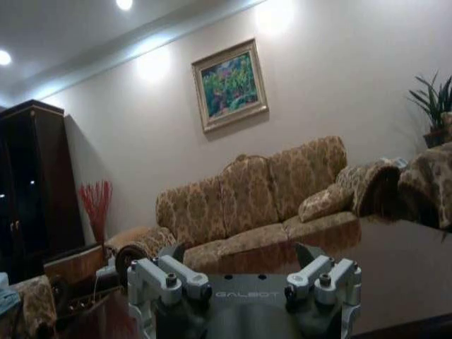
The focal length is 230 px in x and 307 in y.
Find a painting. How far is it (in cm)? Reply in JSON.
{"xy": [230, 84], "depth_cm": 275.2}
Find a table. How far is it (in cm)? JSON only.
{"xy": [395, 261], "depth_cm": 74.1}
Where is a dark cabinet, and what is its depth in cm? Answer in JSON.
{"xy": [32, 183], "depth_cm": 265.1}
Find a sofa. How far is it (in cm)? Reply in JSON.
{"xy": [260, 204], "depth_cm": 234.6}
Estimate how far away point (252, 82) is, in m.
2.714
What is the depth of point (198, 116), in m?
2.814
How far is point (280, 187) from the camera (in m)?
2.328
